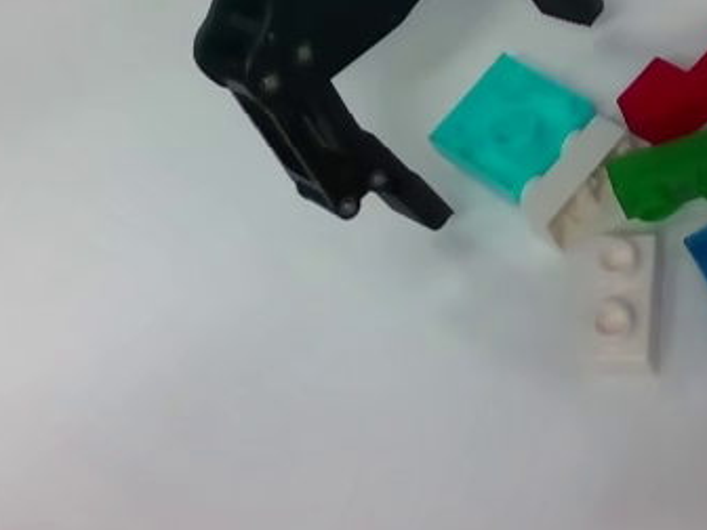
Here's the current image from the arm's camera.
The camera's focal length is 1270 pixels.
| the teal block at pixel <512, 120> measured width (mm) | 34 |
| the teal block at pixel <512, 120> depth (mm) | 333 |
